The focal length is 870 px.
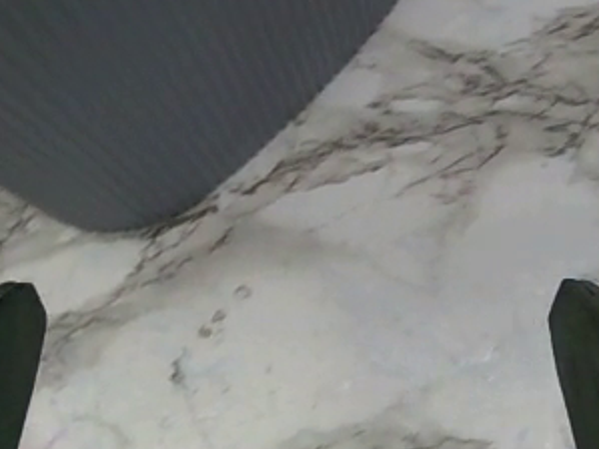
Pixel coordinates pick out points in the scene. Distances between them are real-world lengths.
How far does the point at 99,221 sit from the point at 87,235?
0.021 m

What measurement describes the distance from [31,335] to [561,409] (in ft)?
0.606

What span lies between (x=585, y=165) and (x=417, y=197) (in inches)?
2.38

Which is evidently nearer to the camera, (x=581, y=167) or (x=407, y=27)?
(x=581, y=167)

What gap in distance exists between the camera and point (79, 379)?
1.038 feet

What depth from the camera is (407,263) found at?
1.000ft

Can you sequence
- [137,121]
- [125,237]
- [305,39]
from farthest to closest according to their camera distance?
1. [125,237]
2. [305,39]
3. [137,121]

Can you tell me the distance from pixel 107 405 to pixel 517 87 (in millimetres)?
188

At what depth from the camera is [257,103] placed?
305 millimetres

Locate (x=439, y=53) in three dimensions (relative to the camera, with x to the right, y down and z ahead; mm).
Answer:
(54, -66, 332)

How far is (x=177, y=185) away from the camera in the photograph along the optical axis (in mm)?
308

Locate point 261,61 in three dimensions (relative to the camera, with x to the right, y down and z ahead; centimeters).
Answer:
(-1.2, -5.4, 28.7)

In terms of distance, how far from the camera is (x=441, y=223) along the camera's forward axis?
1.007ft

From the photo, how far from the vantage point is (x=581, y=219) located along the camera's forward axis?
296 mm

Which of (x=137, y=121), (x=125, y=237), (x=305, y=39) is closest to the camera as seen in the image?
(x=137, y=121)

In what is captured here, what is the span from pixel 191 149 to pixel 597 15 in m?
0.162

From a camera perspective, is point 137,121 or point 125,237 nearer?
point 137,121

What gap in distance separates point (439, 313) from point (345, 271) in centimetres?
3.7

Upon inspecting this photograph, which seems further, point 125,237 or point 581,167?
point 125,237

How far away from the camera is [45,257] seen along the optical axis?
1.107ft

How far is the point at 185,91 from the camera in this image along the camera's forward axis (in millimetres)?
265

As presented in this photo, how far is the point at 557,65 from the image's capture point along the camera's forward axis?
31.9cm

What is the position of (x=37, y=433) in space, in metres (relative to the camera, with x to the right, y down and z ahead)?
(-0.092, 0.074, 0.312)
